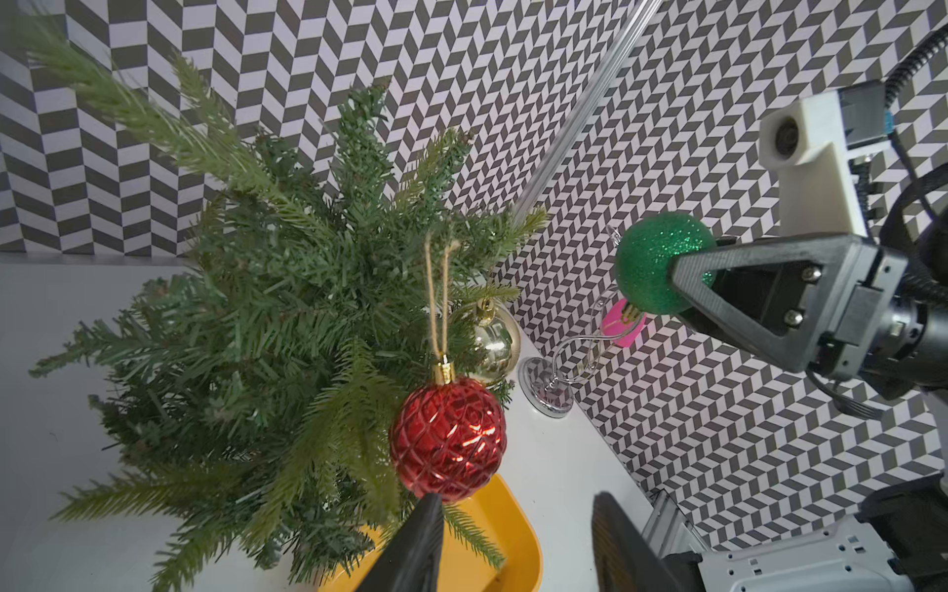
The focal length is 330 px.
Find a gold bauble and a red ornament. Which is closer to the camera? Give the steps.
Gold bauble: at (495, 329), depth ≈ 21.9 cm
Red ornament: at (449, 430), depth ≈ 14.3 cm
Comparison: 14.3 < 21.9
Closer: red ornament
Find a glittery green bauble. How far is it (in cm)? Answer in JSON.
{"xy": [666, 235], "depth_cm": 18.1}
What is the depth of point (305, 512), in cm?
19.4
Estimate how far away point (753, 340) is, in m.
0.169
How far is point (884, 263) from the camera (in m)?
0.157
